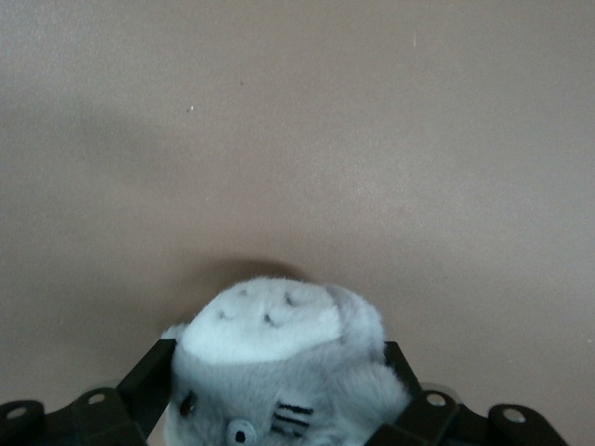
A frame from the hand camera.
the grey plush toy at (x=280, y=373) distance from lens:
11.8 centimetres
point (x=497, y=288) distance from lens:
20.5 centimetres
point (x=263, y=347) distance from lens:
12.1 centimetres
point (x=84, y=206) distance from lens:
15.3 centimetres
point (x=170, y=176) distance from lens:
15.9 centimetres
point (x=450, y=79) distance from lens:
17.8 centimetres
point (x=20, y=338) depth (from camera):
15.7 centimetres
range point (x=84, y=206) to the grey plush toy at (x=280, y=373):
10.9 centimetres
